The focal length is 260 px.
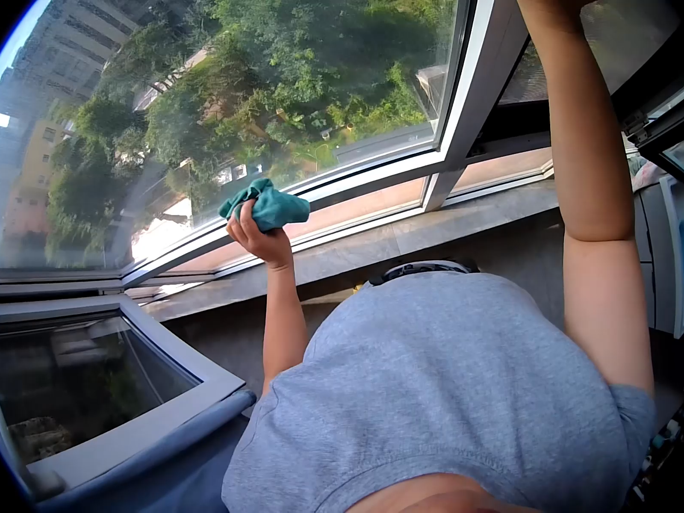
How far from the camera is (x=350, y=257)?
41.73 inches

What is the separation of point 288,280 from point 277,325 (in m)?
0.085

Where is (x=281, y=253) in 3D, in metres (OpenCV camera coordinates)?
(-0.107, -0.005, 0.455)

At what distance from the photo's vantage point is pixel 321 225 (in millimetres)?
1032

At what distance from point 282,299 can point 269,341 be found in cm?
8.2

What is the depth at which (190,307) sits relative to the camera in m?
1.235

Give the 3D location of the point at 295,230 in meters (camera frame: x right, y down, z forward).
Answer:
(-0.189, -0.104, 1.052)

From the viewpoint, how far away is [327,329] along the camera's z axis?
28.0 centimetres

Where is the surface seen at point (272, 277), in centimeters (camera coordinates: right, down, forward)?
(-12.9, 3.9, 47.5)

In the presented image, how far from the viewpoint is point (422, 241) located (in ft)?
3.270

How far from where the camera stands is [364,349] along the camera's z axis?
8.80 inches

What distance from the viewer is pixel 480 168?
3.149 ft

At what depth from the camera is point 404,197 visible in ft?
3.261

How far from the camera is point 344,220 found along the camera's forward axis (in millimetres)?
1012

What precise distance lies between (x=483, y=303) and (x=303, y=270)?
0.922m
